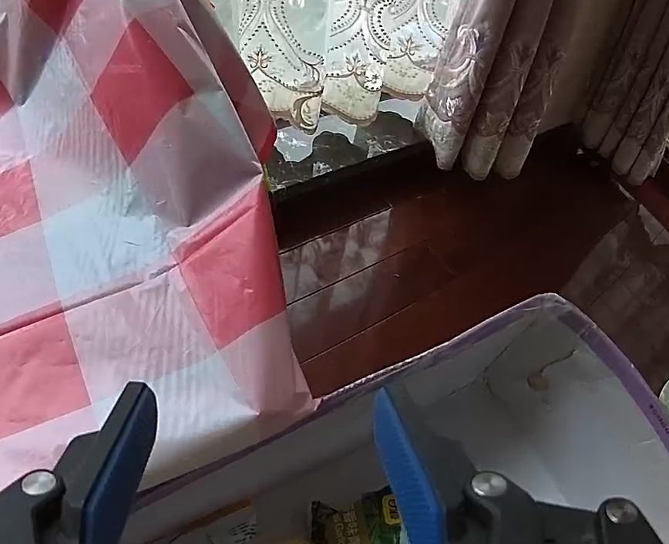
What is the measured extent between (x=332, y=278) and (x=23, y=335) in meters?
0.890

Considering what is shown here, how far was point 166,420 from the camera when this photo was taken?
164mm

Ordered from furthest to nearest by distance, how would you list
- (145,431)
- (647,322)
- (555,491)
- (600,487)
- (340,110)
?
(647,322)
(340,110)
(555,491)
(600,487)
(145,431)

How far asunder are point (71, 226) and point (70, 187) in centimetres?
2.7

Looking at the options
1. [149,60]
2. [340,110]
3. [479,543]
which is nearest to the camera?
[479,543]

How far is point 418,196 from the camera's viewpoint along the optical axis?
1.256m

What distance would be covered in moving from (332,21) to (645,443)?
35.37 inches

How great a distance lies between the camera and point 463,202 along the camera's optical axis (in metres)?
1.274

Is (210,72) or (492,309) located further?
(492,309)

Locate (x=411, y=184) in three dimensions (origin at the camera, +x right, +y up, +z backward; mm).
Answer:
(215, 238, -1277)

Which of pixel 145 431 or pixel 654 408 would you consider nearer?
pixel 145 431

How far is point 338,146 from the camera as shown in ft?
3.682

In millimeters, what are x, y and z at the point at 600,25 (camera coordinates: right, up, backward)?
(774, 672, -1050)

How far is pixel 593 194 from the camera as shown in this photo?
56.51 inches

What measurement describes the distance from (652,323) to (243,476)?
1378 millimetres

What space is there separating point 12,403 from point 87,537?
12.7 centimetres

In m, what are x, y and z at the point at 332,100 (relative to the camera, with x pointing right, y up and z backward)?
(0.003, 0.382, -1.019)

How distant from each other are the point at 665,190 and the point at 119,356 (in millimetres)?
1738

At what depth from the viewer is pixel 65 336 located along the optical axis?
0.177 metres

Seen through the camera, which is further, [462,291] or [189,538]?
[462,291]

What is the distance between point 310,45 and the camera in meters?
0.899

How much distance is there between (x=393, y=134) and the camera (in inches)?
45.28

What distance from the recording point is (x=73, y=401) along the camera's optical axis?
161mm
